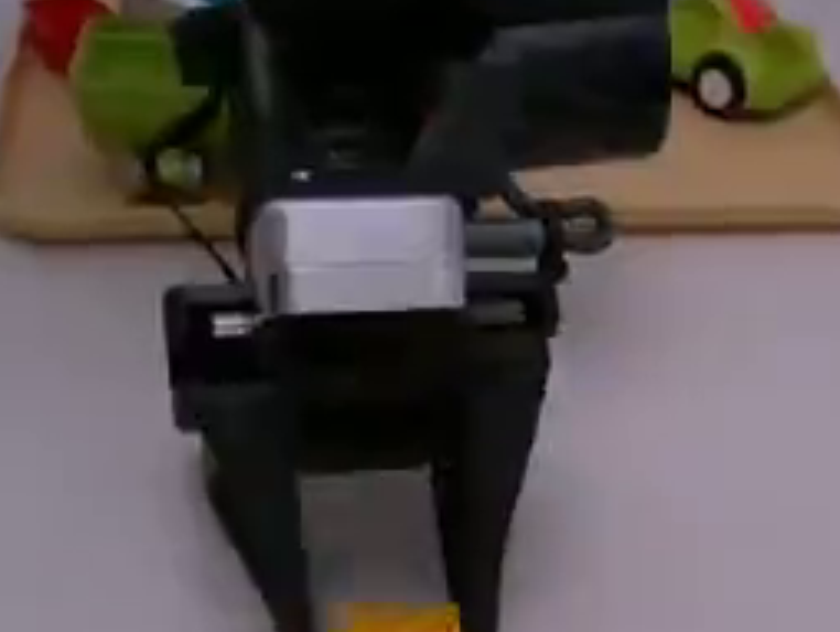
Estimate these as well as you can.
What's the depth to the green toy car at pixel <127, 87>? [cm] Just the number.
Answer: 48.8
